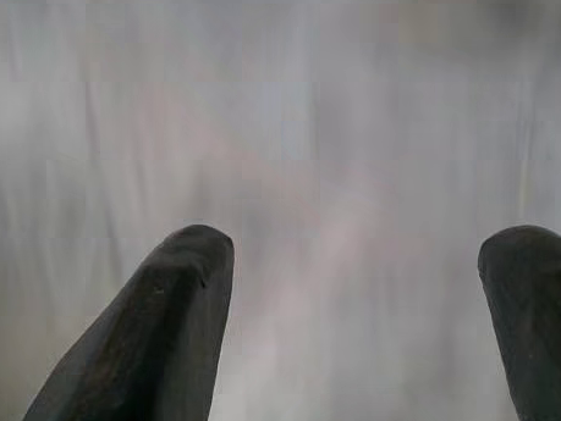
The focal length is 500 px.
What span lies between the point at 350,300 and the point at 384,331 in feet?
0.208

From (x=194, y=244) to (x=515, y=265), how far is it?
5.6 centimetres

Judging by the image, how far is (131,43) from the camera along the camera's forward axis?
3.029 feet

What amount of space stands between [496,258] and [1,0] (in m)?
1.153

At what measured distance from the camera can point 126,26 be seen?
93.7cm

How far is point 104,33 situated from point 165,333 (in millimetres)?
988

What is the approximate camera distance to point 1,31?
3.206ft

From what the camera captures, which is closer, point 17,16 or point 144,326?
point 144,326

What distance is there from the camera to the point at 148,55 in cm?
90.9

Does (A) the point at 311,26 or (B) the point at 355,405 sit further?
(A) the point at 311,26

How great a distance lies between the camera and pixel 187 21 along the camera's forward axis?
923mm

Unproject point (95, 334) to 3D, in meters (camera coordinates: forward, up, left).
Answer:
(0.065, -0.016, 0.023)

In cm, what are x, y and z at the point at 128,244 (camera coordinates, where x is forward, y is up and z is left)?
(77.9, -5.3, 23.1)

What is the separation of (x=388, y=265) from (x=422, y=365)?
5.70 inches

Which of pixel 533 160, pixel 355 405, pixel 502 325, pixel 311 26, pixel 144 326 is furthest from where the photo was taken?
pixel 311 26

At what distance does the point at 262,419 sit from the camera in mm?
656

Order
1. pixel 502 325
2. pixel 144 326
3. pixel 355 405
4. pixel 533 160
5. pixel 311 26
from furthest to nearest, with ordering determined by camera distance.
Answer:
pixel 311 26
pixel 533 160
pixel 355 405
pixel 502 325
pixel 144 326

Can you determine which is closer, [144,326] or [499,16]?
[144,326]

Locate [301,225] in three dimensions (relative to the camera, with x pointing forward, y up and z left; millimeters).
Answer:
(741, -23, -31)

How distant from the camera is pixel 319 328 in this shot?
0.685m

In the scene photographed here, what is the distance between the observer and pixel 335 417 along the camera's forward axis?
64.4 cm

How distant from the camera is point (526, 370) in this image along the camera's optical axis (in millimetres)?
77

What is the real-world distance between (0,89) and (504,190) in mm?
887
